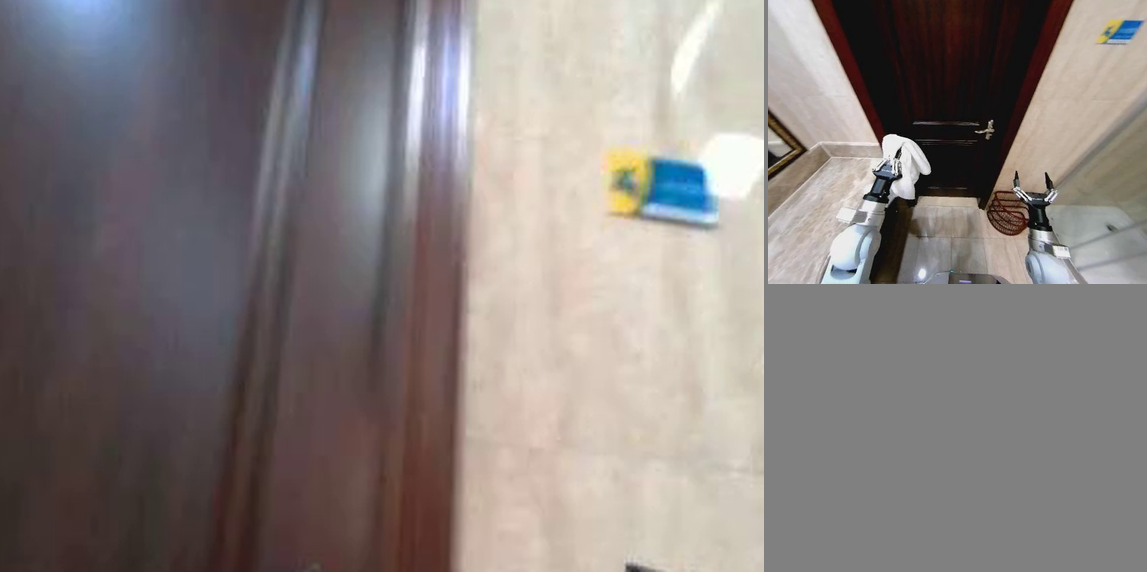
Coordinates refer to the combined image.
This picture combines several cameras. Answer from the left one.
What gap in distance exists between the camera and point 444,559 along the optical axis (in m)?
0.520

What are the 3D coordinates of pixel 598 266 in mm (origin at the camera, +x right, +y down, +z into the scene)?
(229, -15, 659)

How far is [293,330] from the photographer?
0.723m

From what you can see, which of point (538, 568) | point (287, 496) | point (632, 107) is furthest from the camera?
point (632, 107)

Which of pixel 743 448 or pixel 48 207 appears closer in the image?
pixel 743 448

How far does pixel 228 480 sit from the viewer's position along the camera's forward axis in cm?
66.0

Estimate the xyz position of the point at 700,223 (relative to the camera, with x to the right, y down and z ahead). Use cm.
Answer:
(35.3, -5.3, 68.6)

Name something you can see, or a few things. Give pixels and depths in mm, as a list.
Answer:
- dark door (99,281): 752 mm

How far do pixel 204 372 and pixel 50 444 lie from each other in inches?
6.31

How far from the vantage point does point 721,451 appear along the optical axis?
58.9 centimetres

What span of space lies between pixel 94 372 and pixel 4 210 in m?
0.201

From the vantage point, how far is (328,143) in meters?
0.823

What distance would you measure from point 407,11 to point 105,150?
1.325ft

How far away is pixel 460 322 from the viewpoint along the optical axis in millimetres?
608

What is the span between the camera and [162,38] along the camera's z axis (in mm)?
895

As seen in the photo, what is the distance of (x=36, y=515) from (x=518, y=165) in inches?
22.20

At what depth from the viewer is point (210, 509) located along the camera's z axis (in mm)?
649

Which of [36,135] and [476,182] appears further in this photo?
[36,135]
